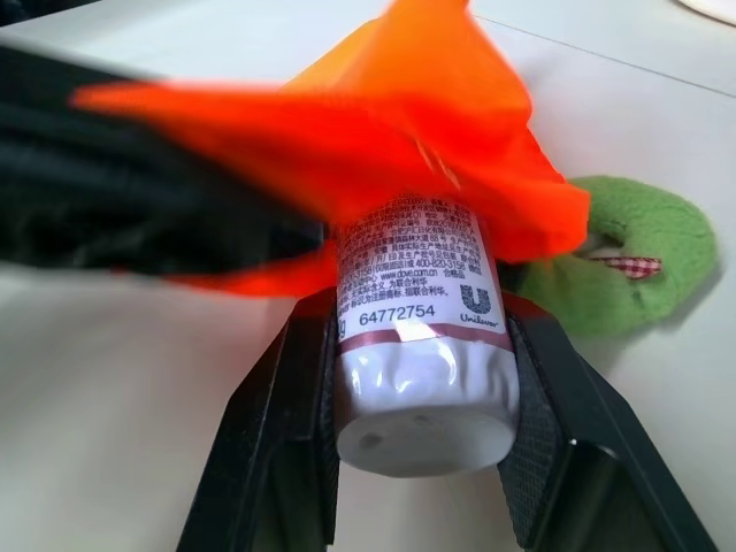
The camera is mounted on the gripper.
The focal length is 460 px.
**Which is the more faraway one, the spot at (x=660, y=188) or the spot at (x=240, y=201)?**
Of the spot at (x=660, y=188) and the spot at (x=240, y=201), the more distant from the viewpoint is the spot at (x=660, y=188).

**How far away does the spot at (x=539, y=382) sit from the point where this was shot? Answer in meters.**
From where the picture was taken, the spot at (x=539, y=382) is about 0.063 m away.

**If I'm looking through this camera, how far away is the spot at (x=472, y=355)? Answer in meters.**
By my estimate, the spot at (x=472, y=355) is 0.065 m from the camera.

**Is the spot at (x=604, y=231) nearer to the point the photo was taken from than the spot at (x=426, y=398)? (Y/N)**
N.

**So how far is the spot at (x=426, y=398) from the spot at (x=232, y=201)? Answer in meters.**
distance from the spot at (x=426, y=398) to the spot at (x=232, y=201) is roughly 0.039 m

